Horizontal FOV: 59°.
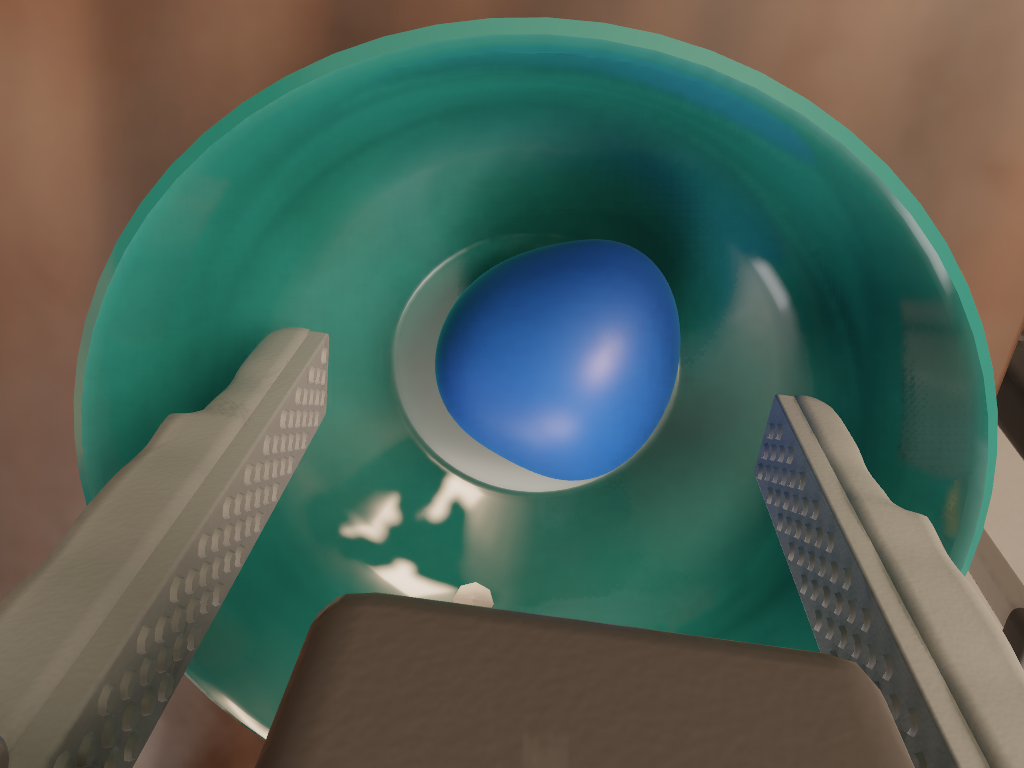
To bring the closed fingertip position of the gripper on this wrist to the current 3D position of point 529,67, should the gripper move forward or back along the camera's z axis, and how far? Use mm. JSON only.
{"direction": "back", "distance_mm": 35}

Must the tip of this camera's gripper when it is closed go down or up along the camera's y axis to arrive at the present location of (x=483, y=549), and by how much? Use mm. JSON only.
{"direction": "down", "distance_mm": 35}

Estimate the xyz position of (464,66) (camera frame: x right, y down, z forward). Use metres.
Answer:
(-0.007, -0.046, 0.130)

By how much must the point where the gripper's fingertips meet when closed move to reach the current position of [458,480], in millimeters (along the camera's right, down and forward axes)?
(-19, 19, 42)

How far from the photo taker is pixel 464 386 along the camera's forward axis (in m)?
0.162

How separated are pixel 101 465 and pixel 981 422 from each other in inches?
5.57

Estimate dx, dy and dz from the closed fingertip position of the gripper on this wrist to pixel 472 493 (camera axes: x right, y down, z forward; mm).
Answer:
(-15, 22, 43)

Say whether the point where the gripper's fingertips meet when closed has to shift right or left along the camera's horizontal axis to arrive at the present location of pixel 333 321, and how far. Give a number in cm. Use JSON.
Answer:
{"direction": "left", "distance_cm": 4.3}

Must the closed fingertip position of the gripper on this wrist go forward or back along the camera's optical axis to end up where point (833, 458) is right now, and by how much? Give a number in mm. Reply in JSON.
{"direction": "back", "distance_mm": 26}

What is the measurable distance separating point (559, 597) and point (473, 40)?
13.2 cm

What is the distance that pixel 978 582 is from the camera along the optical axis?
84.6 centimetres

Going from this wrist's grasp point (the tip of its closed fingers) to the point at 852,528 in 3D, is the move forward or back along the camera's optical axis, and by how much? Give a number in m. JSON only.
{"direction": "back", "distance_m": 0.044}

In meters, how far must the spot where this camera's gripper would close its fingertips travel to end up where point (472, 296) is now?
0.024

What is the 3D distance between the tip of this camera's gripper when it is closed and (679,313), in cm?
4.0

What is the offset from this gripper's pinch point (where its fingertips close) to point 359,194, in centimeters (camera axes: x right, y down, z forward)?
(-3.5, -3.9, 0.4)

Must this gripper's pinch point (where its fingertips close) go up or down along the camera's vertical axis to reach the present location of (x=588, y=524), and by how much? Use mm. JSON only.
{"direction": "down", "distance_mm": 29}

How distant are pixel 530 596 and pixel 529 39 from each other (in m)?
0.131

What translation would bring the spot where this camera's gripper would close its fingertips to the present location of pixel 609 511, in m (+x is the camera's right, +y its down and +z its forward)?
(0.016, 0.026, 0.040)

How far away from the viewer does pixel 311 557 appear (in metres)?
0.199

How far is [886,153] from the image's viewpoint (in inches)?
7.17
